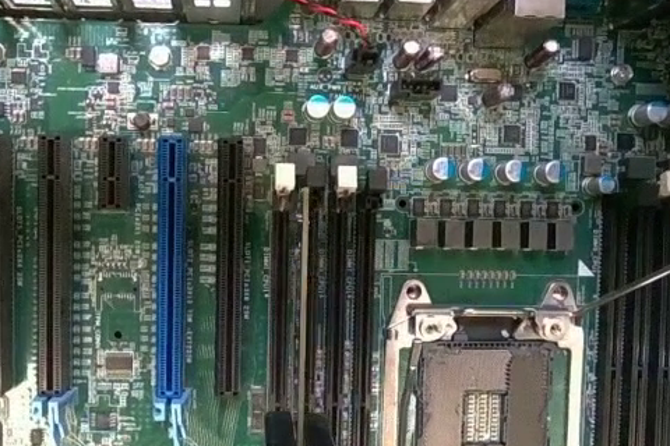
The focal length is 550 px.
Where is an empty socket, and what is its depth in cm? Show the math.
Pixel: (487, 410)
Edge pixels: (423, 410), (545, 417)
Size in pixels = √((545 - 423)² + (417 - 410)²) = 122 px
Actual size ≈ 4.7 cm
Depth = focal length · actual size / size in pixels = 550 · 4.7 / 122 = 21.2 cm
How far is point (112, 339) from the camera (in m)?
0.198
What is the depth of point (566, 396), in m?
0.206
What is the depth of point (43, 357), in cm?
18.7
